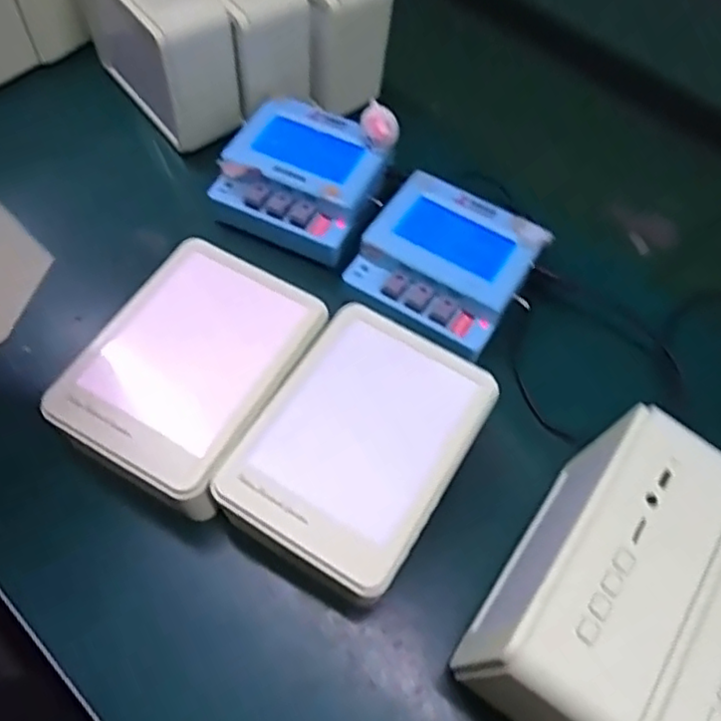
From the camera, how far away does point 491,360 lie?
0.418 meters

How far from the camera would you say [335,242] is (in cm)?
44.5

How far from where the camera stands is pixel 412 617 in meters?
0.353

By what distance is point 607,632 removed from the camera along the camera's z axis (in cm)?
25.4

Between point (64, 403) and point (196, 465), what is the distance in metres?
0.084

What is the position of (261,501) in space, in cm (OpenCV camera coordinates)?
(-5.0, 7.1, 32.8)

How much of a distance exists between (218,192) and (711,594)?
14.70 inches

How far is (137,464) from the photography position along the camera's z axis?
333 mm

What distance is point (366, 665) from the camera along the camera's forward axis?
1.120ft

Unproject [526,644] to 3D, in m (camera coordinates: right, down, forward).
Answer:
(0.064, 0.109, 0.251)

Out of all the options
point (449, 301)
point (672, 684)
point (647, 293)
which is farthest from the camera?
point (647, 293)

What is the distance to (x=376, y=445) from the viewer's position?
0.346 meters

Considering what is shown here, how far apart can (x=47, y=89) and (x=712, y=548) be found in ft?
1.905

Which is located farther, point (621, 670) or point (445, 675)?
point (445, 675)

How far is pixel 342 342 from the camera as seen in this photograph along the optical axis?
14.82 inches

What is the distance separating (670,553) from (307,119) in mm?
366

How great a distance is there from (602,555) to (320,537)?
12.9cm

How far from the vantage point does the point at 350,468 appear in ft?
1.107

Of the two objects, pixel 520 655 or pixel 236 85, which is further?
pixel 236 85

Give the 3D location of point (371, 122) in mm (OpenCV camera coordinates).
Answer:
(8, -161, 442)

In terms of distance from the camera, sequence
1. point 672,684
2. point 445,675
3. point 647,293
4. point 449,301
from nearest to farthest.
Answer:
point 672,684 < point 445,675 < point 449,301 < point 647,293

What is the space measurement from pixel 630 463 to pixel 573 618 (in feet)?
0.242

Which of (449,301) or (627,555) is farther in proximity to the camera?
(449,301)
